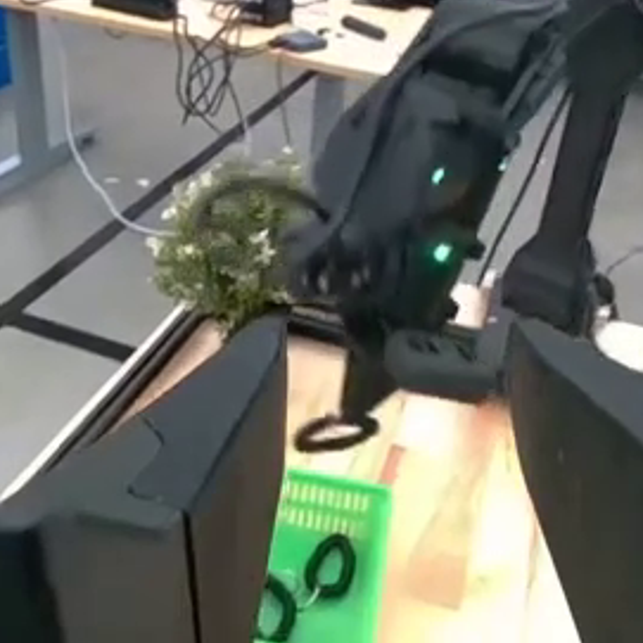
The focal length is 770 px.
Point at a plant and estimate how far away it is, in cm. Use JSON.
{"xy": [217, 255], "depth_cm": 71.3}
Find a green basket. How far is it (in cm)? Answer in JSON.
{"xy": [328, 504], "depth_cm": 62.8}
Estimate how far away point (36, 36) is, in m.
2.807
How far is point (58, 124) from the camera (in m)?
3.106
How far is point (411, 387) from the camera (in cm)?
40.9
